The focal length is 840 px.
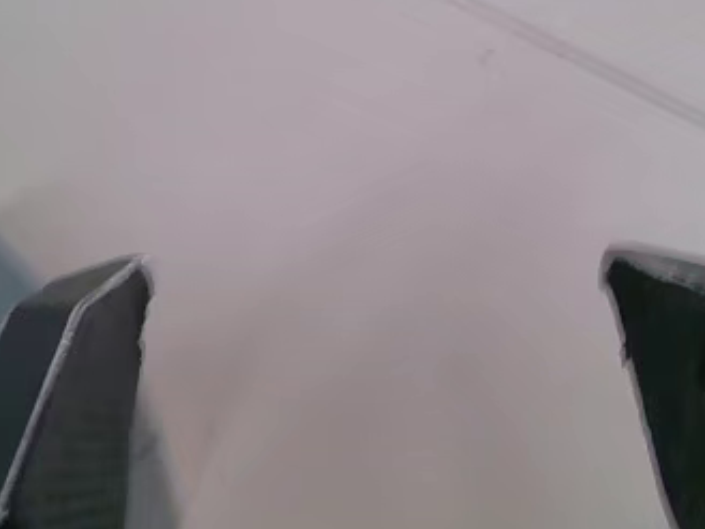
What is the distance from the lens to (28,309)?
7.6cm

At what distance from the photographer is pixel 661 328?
88mm

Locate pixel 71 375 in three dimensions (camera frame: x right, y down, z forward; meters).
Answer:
(-0.024, 0.009, 0.070)

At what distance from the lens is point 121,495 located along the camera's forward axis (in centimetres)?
8.1

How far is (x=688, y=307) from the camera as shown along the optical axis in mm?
82

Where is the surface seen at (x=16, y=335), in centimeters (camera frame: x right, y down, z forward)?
(-3.0, 0.6, 7.2)

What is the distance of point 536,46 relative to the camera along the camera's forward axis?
0.814 ft

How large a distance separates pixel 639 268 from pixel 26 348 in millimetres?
64

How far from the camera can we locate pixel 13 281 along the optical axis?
13.2 cm

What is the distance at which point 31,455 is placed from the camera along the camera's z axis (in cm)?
6.1

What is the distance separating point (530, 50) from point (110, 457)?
20.2cm

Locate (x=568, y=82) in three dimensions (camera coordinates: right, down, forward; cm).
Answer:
(6.1, -5.1, 23.9)

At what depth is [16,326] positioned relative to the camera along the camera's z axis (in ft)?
0.241

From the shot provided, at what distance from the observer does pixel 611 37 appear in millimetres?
251
